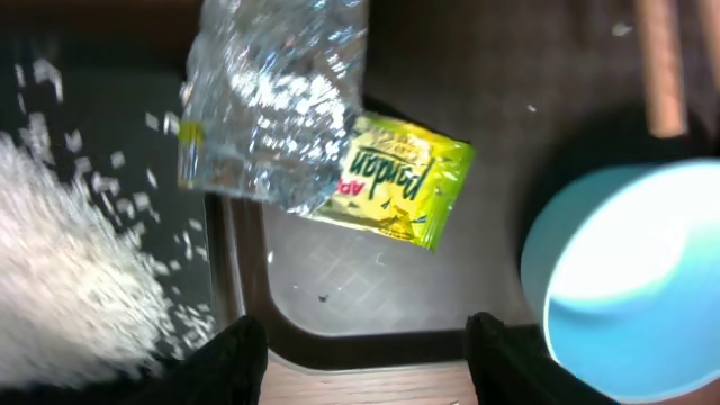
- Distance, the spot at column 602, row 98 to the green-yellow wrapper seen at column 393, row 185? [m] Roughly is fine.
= 0.11
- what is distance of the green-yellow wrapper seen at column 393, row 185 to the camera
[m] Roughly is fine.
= 0.18
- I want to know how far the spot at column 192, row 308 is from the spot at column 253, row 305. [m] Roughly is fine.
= 0.04
